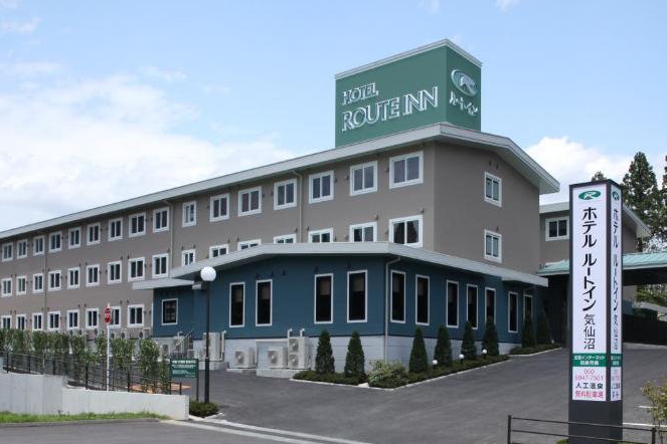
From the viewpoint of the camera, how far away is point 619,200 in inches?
652

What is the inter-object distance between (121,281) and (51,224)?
829 centimetres

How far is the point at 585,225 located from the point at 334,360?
595 inches

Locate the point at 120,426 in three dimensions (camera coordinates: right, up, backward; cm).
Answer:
(-516, -495, -2112)

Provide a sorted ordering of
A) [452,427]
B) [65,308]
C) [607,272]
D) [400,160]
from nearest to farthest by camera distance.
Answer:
[607,272] → [452,427] → [400,160] → [65,308]

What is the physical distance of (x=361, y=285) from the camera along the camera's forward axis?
1197 inches

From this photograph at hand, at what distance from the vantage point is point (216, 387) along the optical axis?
91.6ft

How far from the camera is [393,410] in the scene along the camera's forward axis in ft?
74.9

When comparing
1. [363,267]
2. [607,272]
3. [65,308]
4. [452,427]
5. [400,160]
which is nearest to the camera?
[607,272]

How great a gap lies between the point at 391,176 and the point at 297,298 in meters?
7.23

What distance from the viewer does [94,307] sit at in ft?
168

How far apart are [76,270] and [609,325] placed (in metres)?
42.9

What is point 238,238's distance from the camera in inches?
1661

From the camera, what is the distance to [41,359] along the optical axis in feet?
98.5

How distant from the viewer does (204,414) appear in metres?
22.8

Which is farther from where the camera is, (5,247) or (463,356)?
(5,247)

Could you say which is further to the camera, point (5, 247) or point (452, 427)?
point (5, 247)

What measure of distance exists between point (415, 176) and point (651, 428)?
73.9 feet

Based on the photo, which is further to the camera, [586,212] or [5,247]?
[5,247]

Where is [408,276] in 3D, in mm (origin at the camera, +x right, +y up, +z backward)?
(2687, -1950, -31008)

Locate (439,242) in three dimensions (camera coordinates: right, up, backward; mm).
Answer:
(4129, -805, -34026)

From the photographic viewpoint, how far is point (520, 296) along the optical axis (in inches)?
1510

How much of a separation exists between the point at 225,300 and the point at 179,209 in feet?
42.3
